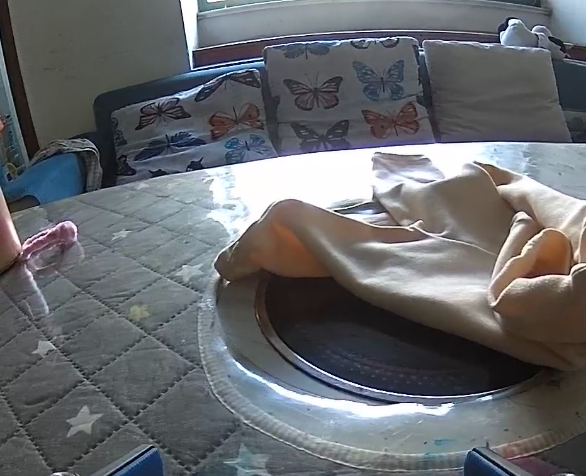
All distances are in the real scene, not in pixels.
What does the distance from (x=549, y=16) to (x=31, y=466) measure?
10.761 feet

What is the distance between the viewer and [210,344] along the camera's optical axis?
0.293m

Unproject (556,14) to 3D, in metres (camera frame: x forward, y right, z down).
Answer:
(2.377, 1.592, -1.514)

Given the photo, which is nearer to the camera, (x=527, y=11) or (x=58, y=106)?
(x=58, y=106)

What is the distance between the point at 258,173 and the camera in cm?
59.6

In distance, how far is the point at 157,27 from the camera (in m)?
1.867

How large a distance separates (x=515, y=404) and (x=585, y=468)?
0.176ft

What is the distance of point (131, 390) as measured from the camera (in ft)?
0.853

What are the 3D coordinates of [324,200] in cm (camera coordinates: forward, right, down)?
(48.8, 3.2, -4.0)

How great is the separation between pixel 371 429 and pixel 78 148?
5.650 ft

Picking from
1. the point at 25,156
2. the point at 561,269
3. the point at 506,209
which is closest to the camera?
the point at 561,269

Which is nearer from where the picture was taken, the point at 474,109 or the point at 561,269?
the point at 561,269

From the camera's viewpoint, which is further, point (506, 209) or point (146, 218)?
point (146, 218)

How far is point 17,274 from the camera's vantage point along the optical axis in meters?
0.438

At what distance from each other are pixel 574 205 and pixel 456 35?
2.443 meters

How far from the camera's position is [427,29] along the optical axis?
250.0 centimetres

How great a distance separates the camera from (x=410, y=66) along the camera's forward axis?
178.7 centimetres

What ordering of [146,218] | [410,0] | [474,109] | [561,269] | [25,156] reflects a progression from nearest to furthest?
[561,269], [146,218], [474,109], [25,156], [410,0]

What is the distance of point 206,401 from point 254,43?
2.153 metres

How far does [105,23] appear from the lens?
181.9cm

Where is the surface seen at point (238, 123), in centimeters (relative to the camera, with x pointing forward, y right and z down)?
(178.9, -21.1, -45.3)

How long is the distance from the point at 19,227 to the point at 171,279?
0.351 meters

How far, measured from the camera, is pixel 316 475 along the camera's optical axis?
193mm
